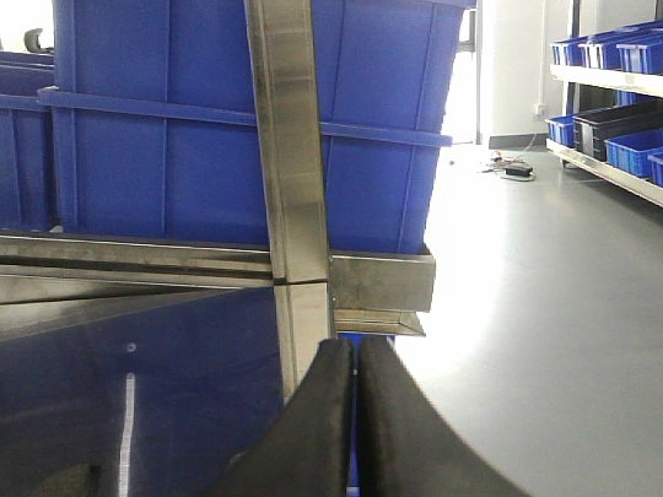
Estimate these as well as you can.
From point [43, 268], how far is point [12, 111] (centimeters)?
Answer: Estimated: 19.4 cm.
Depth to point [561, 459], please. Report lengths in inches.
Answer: Around 63.4 in.
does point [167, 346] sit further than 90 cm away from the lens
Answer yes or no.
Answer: no
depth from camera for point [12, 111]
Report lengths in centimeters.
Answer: That's 72.2 cm.
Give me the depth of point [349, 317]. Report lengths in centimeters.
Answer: Roughly 75.1 cm from the viewpoint.
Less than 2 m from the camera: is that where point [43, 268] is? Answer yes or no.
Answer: yes
